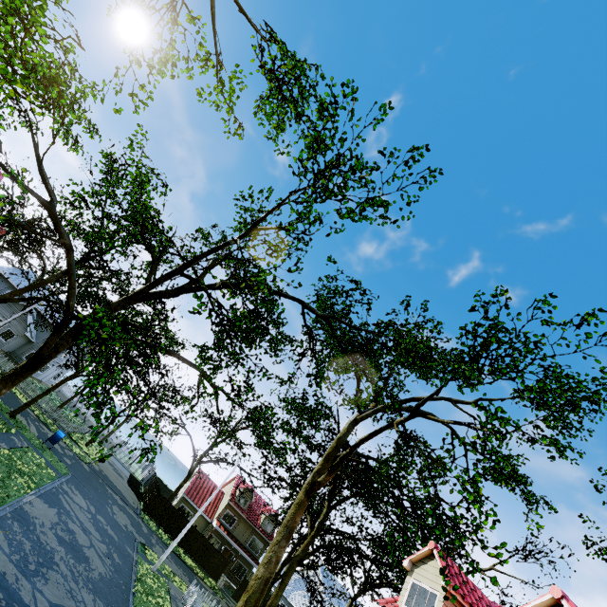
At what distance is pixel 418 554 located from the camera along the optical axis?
13.8 metres

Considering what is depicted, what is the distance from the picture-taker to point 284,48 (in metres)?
14.1

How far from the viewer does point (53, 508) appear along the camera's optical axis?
15367mm

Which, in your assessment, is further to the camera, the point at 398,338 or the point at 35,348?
the point at 35,348

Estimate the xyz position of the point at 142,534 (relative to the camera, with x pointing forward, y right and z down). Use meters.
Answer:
(25.20, -13.35, 19.18)

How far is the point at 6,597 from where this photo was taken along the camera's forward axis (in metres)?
8.39

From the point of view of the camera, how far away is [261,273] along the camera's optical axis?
21.6 ft

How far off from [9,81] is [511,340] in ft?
66.1

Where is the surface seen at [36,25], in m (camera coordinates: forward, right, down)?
(4.91, -4.32, -4.50)

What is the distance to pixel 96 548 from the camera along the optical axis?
15.6 meters

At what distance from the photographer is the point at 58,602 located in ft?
32.6

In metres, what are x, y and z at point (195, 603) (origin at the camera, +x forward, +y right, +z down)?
(18.02, -6.39, 17.82)

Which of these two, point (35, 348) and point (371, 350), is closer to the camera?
point (371, 350)

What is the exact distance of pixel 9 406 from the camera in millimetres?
23891

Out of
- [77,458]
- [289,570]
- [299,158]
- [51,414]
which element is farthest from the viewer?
[51,414]

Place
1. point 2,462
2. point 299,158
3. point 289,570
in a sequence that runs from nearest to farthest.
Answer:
1. point 299,158
2. point 2,462
3. point 289,570

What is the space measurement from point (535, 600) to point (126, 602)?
54.0 feet

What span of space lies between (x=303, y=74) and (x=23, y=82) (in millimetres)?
12859

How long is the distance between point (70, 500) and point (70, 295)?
17600mm

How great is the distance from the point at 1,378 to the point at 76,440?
112ft

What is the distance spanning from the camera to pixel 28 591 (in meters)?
9.27

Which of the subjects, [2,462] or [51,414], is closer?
[2,462]

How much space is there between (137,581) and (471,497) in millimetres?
17842
